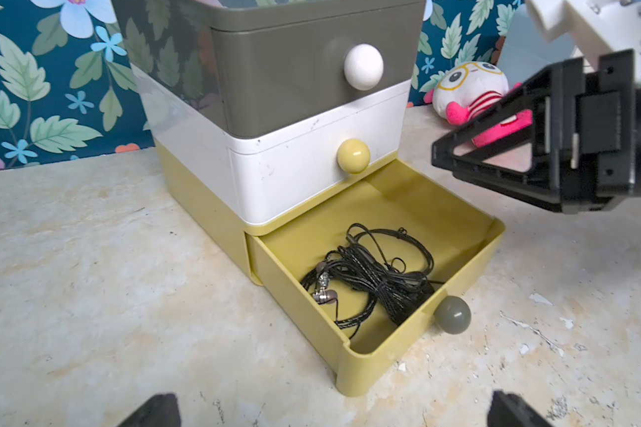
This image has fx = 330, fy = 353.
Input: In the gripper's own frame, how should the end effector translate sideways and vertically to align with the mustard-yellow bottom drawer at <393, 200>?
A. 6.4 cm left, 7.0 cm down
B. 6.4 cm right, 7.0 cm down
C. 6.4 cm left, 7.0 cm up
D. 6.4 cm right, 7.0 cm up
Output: B
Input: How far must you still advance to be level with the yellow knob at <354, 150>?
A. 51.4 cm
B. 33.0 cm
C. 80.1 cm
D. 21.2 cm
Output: D
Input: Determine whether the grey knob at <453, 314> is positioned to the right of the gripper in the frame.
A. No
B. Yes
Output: B
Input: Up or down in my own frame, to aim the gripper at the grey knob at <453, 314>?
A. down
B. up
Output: A
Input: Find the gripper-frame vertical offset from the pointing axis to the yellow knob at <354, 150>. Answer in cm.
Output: 1.1 cm up
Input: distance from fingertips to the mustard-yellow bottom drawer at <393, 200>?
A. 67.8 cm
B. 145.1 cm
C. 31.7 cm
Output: C
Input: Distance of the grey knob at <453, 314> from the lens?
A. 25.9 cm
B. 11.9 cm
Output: A
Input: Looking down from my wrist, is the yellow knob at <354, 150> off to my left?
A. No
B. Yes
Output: A
